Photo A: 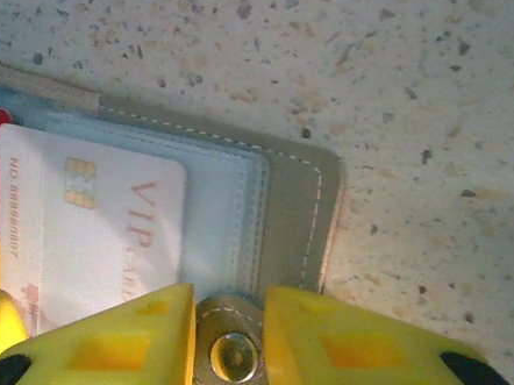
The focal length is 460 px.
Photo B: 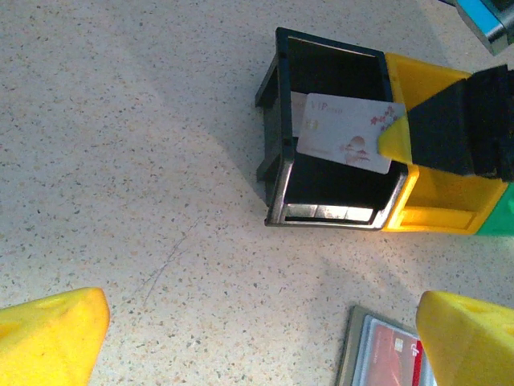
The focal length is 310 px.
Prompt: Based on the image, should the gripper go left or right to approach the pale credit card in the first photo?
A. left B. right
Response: A. left

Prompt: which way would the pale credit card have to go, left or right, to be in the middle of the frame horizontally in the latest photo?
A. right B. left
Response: B. left

